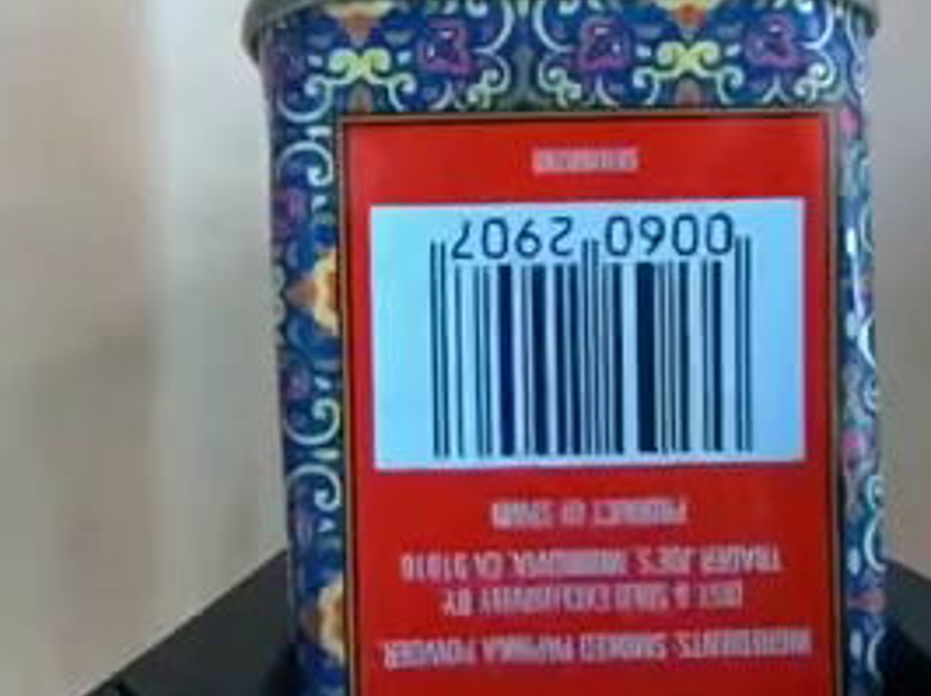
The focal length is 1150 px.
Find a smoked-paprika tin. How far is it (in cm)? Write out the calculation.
Location: (572, 155)
Opposite edges: (290, 502), (881, 491)
Size in the image = sqrt((881 - 290)^2 + (502 - 491)^2) = 591 px
Actual size ≈ 4.0 cm
Depth = focal length * actual size / size in the image = 1150 * 4.0 / 591 = 7.8 cm
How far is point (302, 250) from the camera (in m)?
0.078
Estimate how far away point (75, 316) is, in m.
0.150
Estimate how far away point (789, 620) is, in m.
0.076
